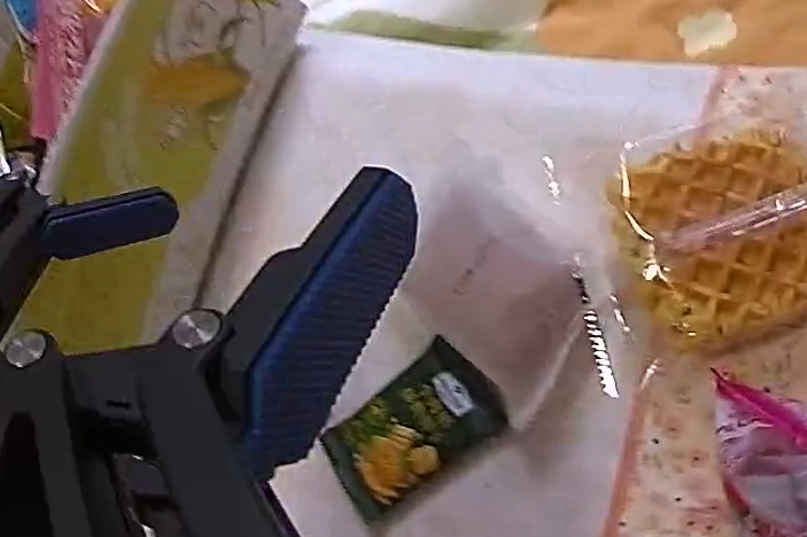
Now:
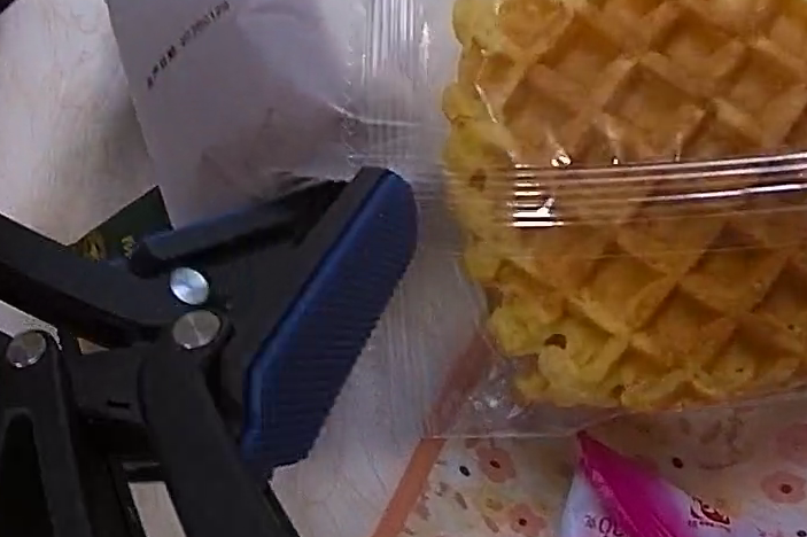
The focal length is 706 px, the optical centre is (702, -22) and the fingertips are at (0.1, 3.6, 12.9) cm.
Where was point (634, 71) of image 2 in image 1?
[690, 189]
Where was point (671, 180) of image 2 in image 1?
[715, 229]
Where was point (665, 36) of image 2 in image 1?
[698, 173]
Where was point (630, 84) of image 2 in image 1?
[690, 195]
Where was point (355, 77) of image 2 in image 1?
[558, 238]
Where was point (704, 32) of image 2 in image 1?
[714, 169]
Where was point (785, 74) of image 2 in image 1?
[752, 174]
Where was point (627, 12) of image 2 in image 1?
[680, 169]
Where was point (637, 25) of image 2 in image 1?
[686, 172]
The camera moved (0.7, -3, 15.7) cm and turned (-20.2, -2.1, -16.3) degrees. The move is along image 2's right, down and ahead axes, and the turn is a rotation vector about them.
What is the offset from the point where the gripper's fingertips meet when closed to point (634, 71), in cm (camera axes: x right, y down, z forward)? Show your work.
Same point in image 1: (690, 189)
Lens distortion: too large to triangulate
Estimated depth ≈ 11.0 cm
Right of the camera = (x − centre x) × depth / focal length = (634 − 702) × 11.0 / 706 = -1.1 cm
Down from the camera = (y − centre y) × depth / focal length = (71 − (-22)) × 11.0 / 706 = 1.4 cm
From the fingertips = (right, down, depth) − fingertips = (-1.1, 1.4, 11.0) − (0.1, 3.6, 12.9) = (-1.2, -2.2, -1.9) cm
Would closing now pinch that exact spot? no
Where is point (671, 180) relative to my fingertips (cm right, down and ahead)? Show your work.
Same point in image 1: (715, 229)
Lens distortion: small
Corrected for the turn = (715, 229) rotated by (20.2, 2.1, 16.3) degrees = (707, -29)
Parallax in y = -29 − 180 = -209 px
Pixels from centre = -29 − (-22) = -7 px
Depth = (focal length × move down − pixels from centre × move ahead) / parallax = (706 × (-3) − (-7) × 15.7) / (-209) = (-2118 − (-109.9)) / (-209) = -2008.1 / (-209) = 9.6 cm
Right of the camera = (x − centre x) × depth / focal length = (671 − 702) × 9.6 / 706 = -0.4 cm
Down from the camera = (y − centre y) × depth / focal length = (180 − (-22)) × 9.6 / 706 = 2.7 cm
From the fingertips = (right, down, depth) − fingertips = (-0.4, 2.7, 9.6) − (0.1, 3.6, 12.9) = (-0.5, -0.9, -3.3) cm
Would closing now pinch that exact spot? maybe
